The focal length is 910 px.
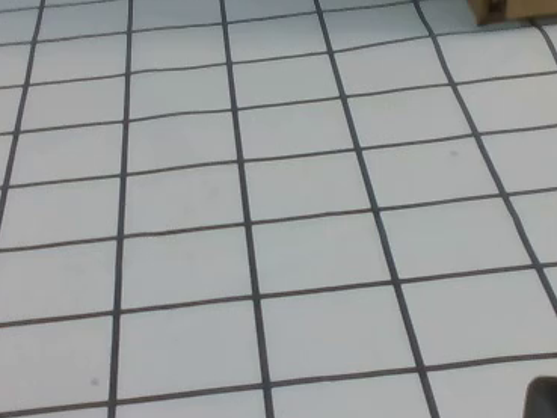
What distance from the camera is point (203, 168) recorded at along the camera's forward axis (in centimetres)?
37.4

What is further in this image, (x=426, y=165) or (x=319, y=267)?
(x=426, y=165)

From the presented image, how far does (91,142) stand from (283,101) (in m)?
0.086

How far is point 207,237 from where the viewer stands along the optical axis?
34.0cm

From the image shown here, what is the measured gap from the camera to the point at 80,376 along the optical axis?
29.0 cm

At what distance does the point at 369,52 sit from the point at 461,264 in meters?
0.150

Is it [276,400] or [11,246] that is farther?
[11,246]

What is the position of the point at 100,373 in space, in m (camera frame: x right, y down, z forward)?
(-0.057, 0.053, 0.291)

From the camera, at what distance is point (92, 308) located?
31.4 centimetres

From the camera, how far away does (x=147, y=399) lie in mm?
282

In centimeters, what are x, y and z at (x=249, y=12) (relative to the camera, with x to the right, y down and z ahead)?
(-1.5, -10.1, 47.5)

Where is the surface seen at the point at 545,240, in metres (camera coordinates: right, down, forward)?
(0.094, 0.011, 0.328)

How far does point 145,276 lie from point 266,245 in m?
0.046

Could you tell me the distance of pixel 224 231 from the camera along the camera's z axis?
1.122ft

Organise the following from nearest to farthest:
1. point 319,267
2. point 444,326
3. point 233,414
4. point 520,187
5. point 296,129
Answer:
1. point 233,414
2. point 444,326
3. point 319,267
4. point 520,187
5. point 296,129

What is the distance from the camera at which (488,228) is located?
33.5 centimetres

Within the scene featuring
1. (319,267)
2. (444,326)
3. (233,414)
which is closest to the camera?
(233,414)

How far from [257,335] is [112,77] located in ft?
0.604

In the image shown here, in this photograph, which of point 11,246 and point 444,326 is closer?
point 444,326

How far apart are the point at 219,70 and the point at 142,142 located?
0.064 meters

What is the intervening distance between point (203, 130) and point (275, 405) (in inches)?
6.05

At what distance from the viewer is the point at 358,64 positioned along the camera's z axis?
42.8cm

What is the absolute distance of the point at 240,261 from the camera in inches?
12.94
